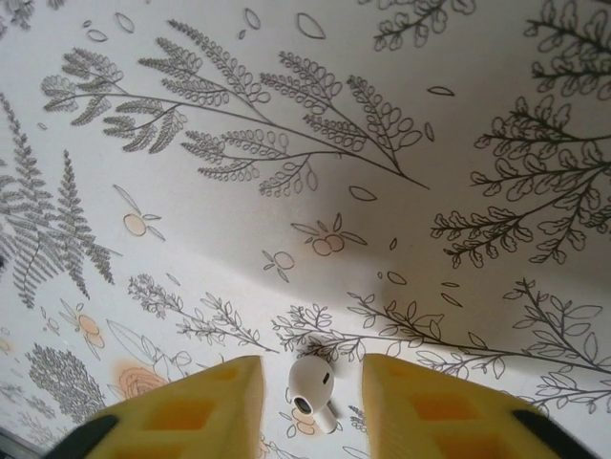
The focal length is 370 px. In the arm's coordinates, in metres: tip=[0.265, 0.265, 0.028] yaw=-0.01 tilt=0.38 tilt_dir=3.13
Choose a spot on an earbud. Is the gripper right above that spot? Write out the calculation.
Earbud: at (310, 377)
Where the gripper would land: (334, 327)
Gap right in the image ≈ -0.004 m
Gap up in the image ≈ -0.013 m
Image right, in the arm's axes = (cos(yaw), sin(yaw)) = (cos(-0.01), sin(-0.01)) = (1.000, -0.010)
Image up, in the arm's axes = (-sin(yaw), cos(yaw)) = (0.010, 1.000)
Move = gap right × image right + gap up × image up = -0.004 × (1.000, -0.010) + (-0.013) × (0.010, 1.000) = (-0.004, -0.013) m
Goal = tip + move = (0.265, 0.265) + (-0.004, -0.013) = (0.261, 0.252) m
Distance to move = √((-0.004)² + (-0.013)²) = 0.014 m
Lined up (within 0.02 m)? 0.014 < 0.02, so yes
